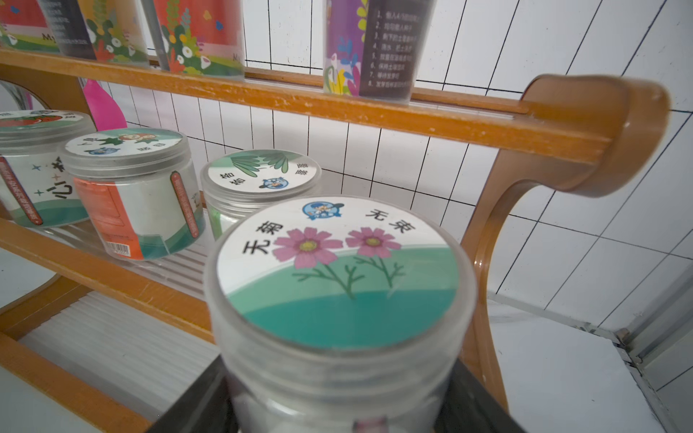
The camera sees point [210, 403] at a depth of 0.067 m.
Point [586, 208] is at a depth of 0.344 m.
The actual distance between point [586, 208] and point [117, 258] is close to 0.567 m.
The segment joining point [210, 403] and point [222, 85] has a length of 0.124 m.
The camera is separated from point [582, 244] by 0.364 m.
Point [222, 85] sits 0.121 m from the camera.
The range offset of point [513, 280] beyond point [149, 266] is 0.219 m.
